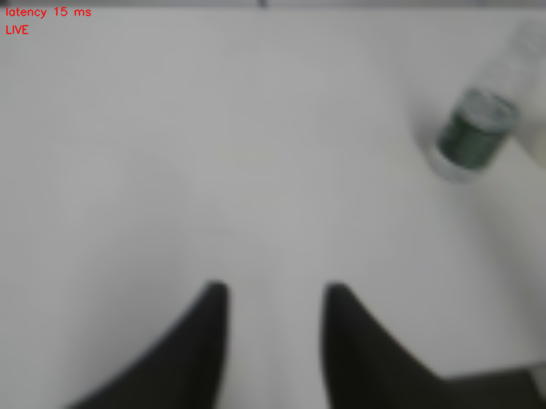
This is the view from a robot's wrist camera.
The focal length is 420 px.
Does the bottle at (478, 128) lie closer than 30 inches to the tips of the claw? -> Yes.
